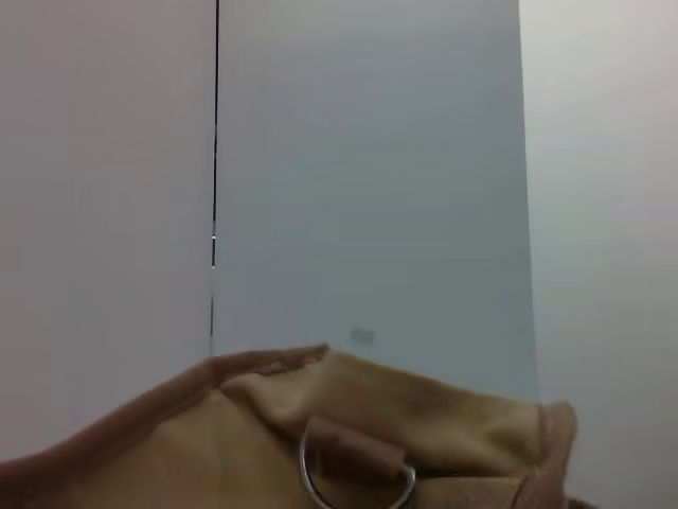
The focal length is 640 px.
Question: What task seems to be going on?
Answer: Possibly handling a fabric item

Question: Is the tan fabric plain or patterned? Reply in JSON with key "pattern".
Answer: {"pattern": "plain"}

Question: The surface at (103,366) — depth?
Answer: roughly 67.2 cm

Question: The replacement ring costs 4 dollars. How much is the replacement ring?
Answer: The replacement ring costs 4 dollars.

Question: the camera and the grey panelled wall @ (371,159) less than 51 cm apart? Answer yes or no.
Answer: no

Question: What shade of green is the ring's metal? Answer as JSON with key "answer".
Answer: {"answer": "The ring isn't green; it is silver."}

